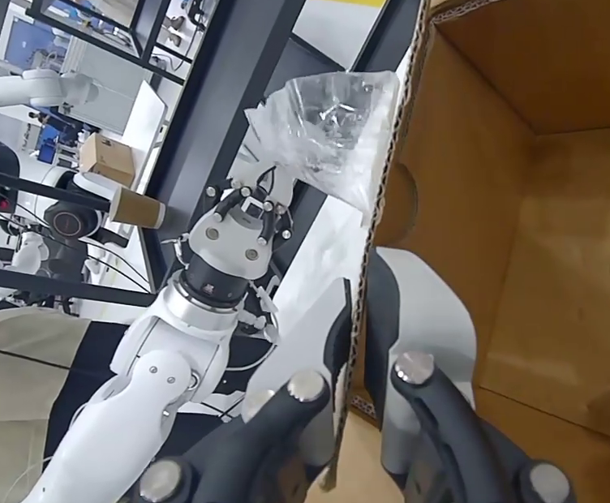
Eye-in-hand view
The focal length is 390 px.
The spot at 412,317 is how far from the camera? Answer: 8.8 cm
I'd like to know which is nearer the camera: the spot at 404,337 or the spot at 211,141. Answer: the spot at 404,337
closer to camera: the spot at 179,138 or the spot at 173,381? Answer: the spot at 173,381
